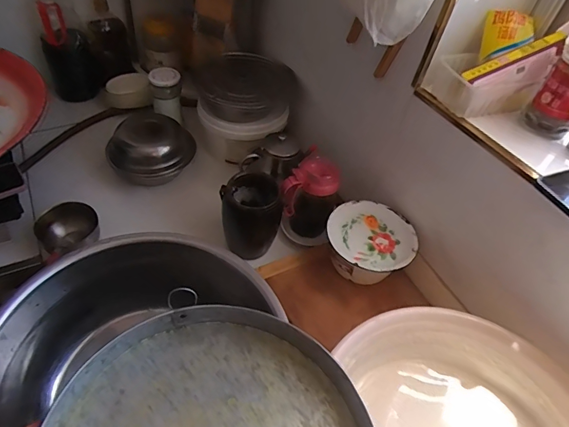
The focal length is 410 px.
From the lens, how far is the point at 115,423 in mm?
410

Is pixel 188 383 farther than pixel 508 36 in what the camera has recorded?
No

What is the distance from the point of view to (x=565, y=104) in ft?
1.841

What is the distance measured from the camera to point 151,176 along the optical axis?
2.772 feet

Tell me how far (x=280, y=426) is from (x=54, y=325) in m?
0.352

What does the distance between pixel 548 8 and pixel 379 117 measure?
310 mm

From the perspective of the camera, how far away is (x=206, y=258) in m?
0.612

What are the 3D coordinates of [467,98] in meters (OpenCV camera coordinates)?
(0.247, -0.156, 0.577)

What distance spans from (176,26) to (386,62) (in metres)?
0.699

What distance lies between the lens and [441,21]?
58.7 centimetres

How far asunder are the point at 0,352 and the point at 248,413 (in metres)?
0.315

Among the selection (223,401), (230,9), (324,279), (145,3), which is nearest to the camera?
(223,401)

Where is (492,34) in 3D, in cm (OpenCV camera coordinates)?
(29.3, -25.5, 60.5)

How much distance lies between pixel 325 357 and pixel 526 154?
439mm

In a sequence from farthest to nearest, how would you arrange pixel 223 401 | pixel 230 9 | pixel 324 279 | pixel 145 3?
1. pixel 145 3
2. pixel 230 9
3. pixel 324 279
4. pixel 223 401

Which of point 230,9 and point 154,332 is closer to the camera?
point 154,332

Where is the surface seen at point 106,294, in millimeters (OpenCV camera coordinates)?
(-266, 122, 586)

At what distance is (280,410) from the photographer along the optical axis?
0.441 metres

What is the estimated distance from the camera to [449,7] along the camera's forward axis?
1.873 ft

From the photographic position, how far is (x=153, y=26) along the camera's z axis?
109.1 centimetres

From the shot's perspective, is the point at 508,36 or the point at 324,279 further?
the point at 324,279

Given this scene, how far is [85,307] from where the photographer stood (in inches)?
22.66

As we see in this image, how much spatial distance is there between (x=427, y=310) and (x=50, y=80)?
1.014 meters
